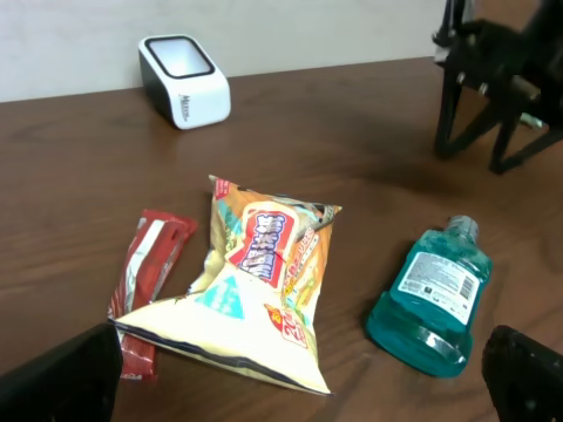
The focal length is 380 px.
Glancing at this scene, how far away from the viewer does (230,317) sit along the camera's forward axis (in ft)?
0.793

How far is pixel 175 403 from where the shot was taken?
25.1 centimetres

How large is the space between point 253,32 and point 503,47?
489mm

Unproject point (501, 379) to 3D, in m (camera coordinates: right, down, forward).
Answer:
(0.051, 0.039, 0.085)

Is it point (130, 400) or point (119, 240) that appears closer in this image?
point (130, 400)

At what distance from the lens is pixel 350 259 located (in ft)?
1.215

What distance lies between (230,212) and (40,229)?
0.187 m

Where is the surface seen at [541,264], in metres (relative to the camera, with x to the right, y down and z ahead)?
(0.282, 0.058, 0.397)

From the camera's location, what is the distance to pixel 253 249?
0.291m

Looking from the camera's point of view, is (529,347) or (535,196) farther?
(535,196)

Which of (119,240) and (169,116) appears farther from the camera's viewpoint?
(169,116)

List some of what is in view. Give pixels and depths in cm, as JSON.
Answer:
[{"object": "bottle", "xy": [427, 297], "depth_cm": 27.0}]

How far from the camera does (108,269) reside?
1.085 feet

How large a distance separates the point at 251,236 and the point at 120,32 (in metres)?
0.438

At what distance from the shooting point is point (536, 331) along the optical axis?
0.327 m

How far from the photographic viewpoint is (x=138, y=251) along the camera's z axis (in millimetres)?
324

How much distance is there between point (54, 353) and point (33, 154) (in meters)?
0.445

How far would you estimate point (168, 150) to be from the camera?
48.5 cm
